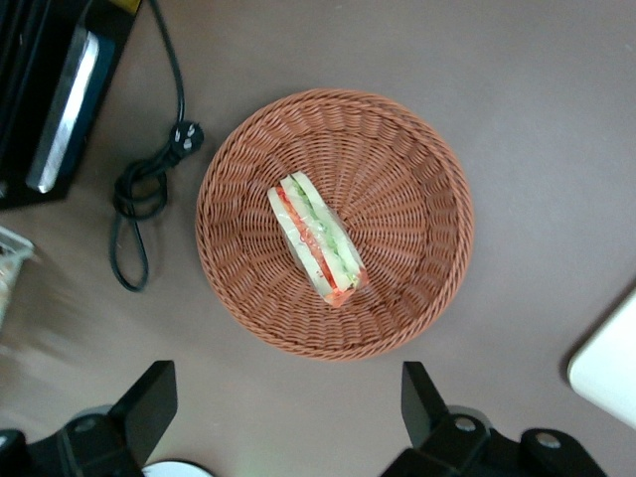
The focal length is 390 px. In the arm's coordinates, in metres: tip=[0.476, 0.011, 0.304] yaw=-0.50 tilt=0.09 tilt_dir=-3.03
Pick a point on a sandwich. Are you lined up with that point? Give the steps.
Sandwich: pixel (318, 239)
Going straight down, the gripper lands at: (322, 253)
Gap right in the picture ≈ -0.005 m
Gap up in the picture ≈ 0.010 m
Picture right, in the arm's axes = (cos(yaw), sin(yaw)) = (cos(-0.50), sin(-0.50)) = (0.878, -0.479)
Picture up, in the arm's axes = (-sin(yaw), cos(yaw)) = (0.479, 0.878)
Move = gap right × picture right + gap up × picture up = -0.005 × (0.878, -0.479) + 0.010 × (0.479, 0.878) = (0.000, 0.011) m
Target = tip + move = (0.476, 0.011) + (0.000, 0.011) = (0.476, 0.022) m
Length of the move = √(0.000² + 0.011²) = 0.011 m
Lined up (within 0.02 m)? 0.011 < 0.02, so yes
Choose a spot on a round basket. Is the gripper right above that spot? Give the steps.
Round basket: pixel (417, 179)
Going straight down, the gripper lands at: (322, 253)
Gap right in the picture ≈ 0.100 m
Gap up in the picture ≈ 0.061 m
Picture right, in the arm's axes = (cos(yaw), sin(yaw)) = (cos(-0.50), sin(-0.50)) = (0.878, -0.479)
Picture up, in the arm's axes = (-sin(yaw), cos(yaw)) = (0.479, 0.878)
Move = gap right × picture right + gap up × picture up = 0.100 × (0.878, -0.479) + 0.061 × (0.479, 0.878) = (0.117, 0.006) m
Target = tip + move = (0.476, 0.011) + (0.117, 0.006) = (0.593, 0.017) m
Length of the move = √(0.117² + 0.006²) = 0.117 m
Lined up (within 0.02 m)? 0.117 ≥ 0.02, so no
